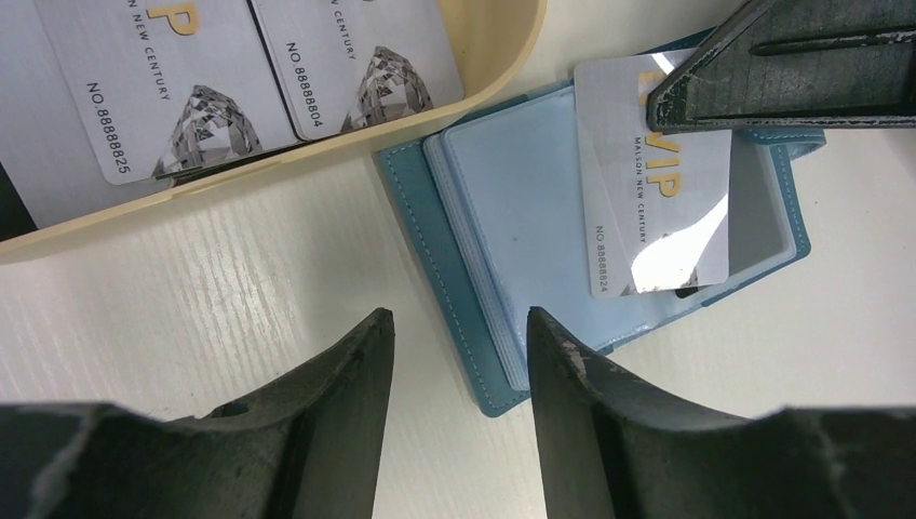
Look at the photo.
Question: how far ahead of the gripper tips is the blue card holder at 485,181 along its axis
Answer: 38 millimeters.

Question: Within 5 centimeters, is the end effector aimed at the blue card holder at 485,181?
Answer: Yes.

